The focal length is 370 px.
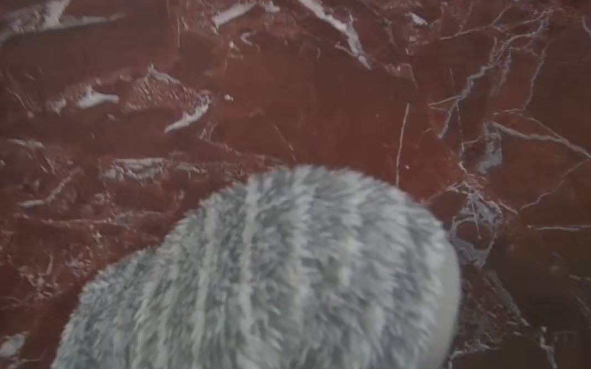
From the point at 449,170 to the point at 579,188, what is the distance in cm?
8.8

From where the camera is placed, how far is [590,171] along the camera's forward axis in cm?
30.0

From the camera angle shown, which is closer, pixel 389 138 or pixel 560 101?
pixel 389 138

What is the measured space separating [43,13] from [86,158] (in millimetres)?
111

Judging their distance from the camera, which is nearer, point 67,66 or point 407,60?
point 67,66

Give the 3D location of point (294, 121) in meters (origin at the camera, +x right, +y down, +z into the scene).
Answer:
(-0.003, -0.039, 0.260)

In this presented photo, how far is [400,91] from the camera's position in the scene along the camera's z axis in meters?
0.288

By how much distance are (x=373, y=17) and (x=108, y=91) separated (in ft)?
0.657

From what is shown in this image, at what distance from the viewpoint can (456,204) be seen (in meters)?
0.267

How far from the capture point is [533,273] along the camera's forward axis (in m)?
0.263

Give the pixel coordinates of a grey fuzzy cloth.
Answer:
(258, 290)

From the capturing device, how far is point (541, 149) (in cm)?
29.8

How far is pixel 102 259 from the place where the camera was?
0.648 feet

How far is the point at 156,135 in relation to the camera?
23.3 cm

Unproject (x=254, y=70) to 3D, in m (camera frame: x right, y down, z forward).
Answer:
(-0.031, -0.073, 0.266)

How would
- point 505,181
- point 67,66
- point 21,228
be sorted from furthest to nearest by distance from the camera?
point 505,181
point 67,66
point 21,228

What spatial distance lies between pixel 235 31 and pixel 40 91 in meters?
0.140

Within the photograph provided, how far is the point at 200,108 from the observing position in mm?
246
